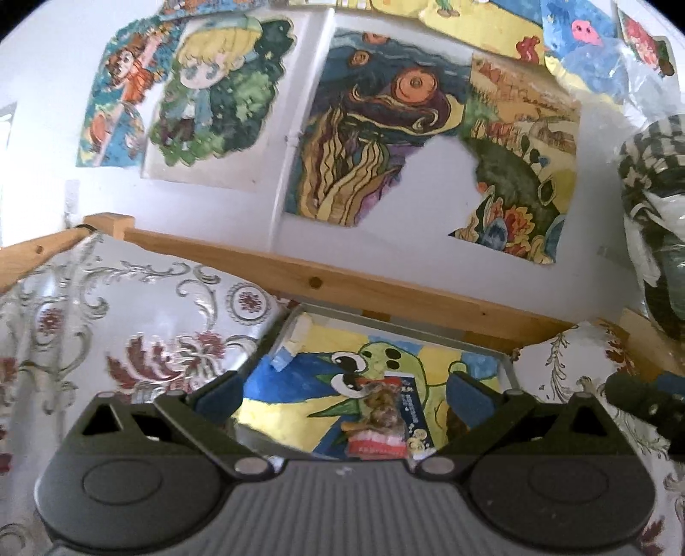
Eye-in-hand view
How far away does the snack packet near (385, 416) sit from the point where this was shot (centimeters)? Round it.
34 centimeters.
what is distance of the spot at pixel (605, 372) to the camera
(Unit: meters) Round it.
0.34 meters.
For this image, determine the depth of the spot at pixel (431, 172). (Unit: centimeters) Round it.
50 centimeters.
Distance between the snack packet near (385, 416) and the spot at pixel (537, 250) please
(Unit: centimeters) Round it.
44 centimeters.
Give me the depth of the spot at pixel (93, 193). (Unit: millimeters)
521 millimeters.
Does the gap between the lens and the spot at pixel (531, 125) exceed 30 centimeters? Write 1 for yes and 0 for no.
1
